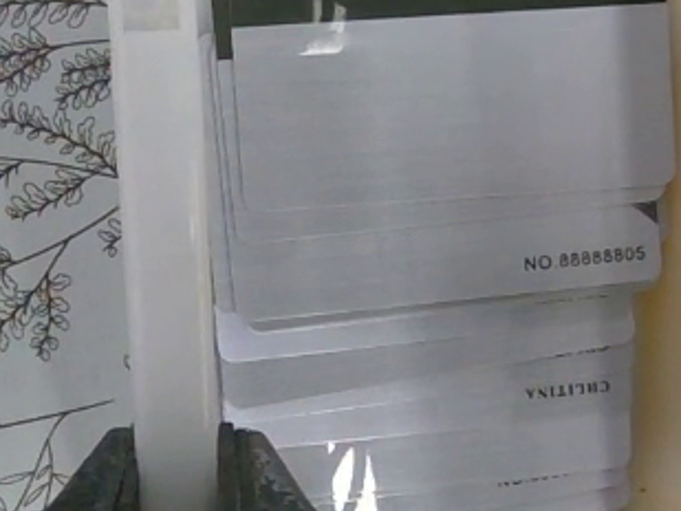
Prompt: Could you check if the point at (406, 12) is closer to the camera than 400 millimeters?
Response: Yes.

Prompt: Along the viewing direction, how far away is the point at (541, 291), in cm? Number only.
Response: 20

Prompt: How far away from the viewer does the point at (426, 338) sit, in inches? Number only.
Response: 8

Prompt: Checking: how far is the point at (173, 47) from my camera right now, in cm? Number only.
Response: 12

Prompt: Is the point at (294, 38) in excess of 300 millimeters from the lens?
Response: No.

